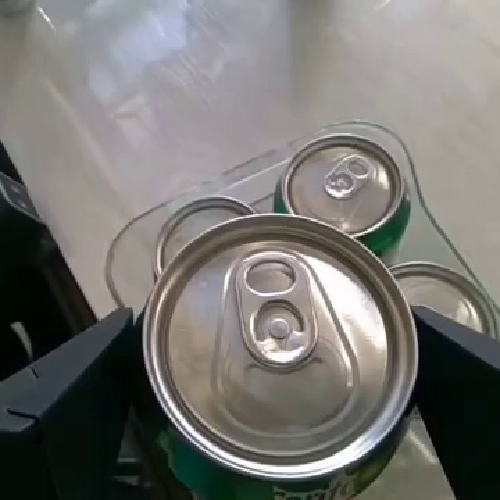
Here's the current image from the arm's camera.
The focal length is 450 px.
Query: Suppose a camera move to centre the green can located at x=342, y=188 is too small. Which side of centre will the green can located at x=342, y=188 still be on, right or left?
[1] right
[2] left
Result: [1]
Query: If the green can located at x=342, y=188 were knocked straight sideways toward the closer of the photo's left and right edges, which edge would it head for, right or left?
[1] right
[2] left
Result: [1]
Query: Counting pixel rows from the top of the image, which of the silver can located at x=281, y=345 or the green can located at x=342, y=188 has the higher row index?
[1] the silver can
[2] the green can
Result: [1]
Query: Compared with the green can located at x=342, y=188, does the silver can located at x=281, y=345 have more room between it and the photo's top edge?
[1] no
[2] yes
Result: [2]
